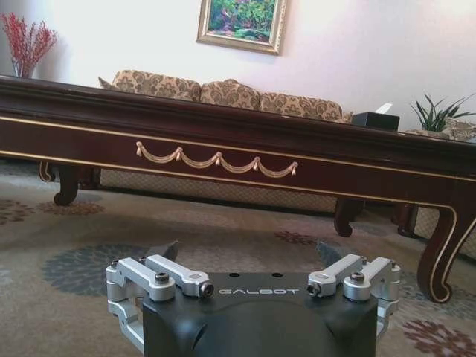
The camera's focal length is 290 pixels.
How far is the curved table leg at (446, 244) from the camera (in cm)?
92.8
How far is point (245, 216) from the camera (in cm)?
178.9
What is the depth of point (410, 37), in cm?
290.0
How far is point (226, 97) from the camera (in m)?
2.56
